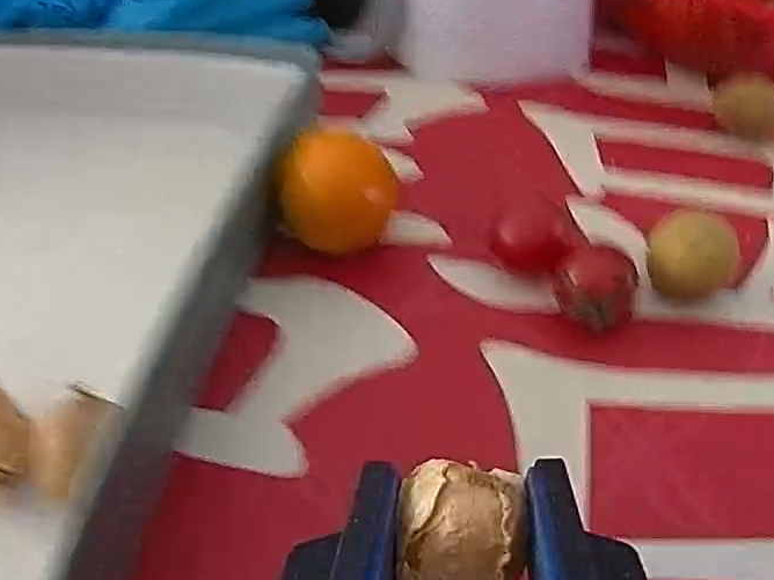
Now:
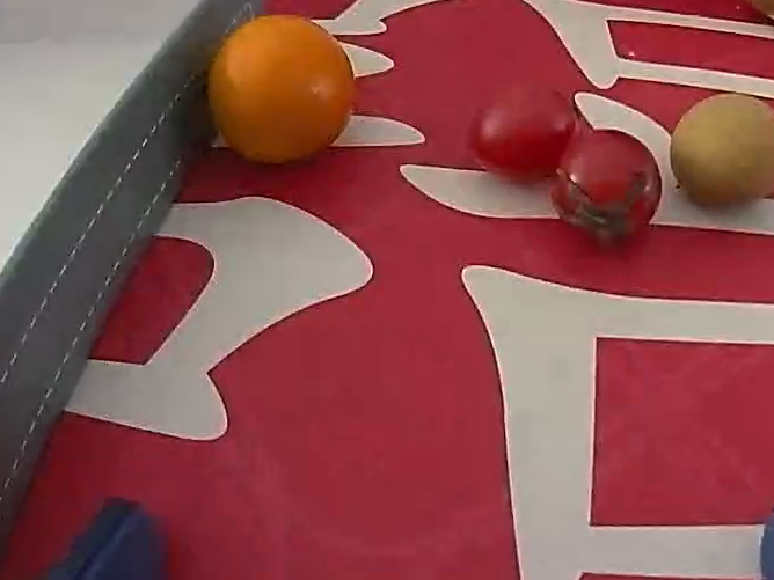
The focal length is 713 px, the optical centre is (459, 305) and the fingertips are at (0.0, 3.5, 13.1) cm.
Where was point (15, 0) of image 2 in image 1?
[82, 76]
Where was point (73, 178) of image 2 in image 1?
[196, 262]
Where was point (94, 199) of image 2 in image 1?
[205, 278]
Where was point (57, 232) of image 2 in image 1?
[183, 304]
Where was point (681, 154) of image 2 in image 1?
[655, 259]
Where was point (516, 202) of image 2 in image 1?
[525, 294]
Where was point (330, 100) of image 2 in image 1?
[379, 204]
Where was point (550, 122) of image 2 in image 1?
[552, 228]
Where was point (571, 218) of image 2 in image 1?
[569, 309]
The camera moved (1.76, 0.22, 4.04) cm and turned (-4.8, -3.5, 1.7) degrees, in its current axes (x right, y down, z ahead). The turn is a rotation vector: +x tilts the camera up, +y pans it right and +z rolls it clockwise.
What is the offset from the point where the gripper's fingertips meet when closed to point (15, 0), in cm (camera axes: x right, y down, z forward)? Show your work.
Same point in image 1: (82, 76)
Lens distortion: too large to triangulate
Depth by eye ≈ 18.8 cm
Right of the camera ≈ -14.8 cm
Down from the camera ≈ -10.2 cm
Offset = (right, down, depth) - fingertips = (-14.8, -10.2, 18.8) - (0.0, 3.5, 13.1) = (-14.8, -13.7, 5.7) cm
Would the fingertips close on that exact spot? no
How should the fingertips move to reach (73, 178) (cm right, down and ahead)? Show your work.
Same point in image 1: (196, 262)
Lens distortion: too large to triangulate
Depth by eye ≈ 11.3 cm
Right of the camera ≈ -6.9 cm
Down from the camera ≈ -2.3 cm
Offset = (right, down, depth) - fingertips = (-6.9, -2.3, 11.3) - (0.0, 3.5, 13.1) = (-6.9, -5.8, -1.8) cm
Would the fingertips close on that exact spot? no
